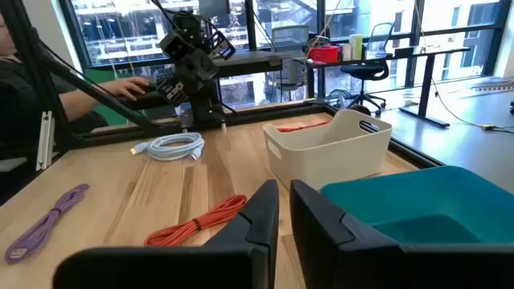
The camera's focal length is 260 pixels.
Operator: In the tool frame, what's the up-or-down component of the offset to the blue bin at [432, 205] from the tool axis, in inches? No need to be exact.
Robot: down by 5 inches
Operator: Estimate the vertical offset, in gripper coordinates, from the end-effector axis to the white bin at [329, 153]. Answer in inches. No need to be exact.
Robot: down by 4 inches
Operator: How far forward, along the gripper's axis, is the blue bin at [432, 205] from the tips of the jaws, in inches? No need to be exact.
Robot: 7 inches
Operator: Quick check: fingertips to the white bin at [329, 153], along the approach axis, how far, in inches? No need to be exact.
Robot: 10 inches
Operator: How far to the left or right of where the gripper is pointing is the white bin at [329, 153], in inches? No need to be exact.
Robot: right by 4 inches
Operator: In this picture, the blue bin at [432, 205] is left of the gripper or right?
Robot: right
